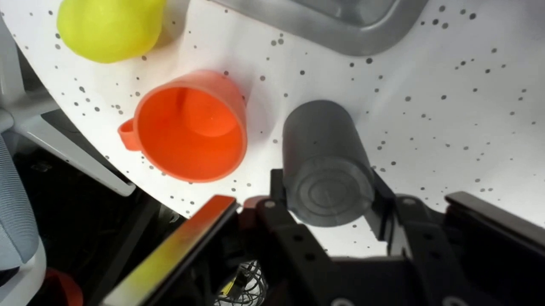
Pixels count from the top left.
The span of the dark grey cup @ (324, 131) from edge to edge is 0.039 metres.
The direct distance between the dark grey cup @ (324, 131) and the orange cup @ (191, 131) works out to 0.086 metres.
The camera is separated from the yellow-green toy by 0.139 metres.
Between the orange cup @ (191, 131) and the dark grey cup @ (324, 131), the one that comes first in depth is the dark grey cup.
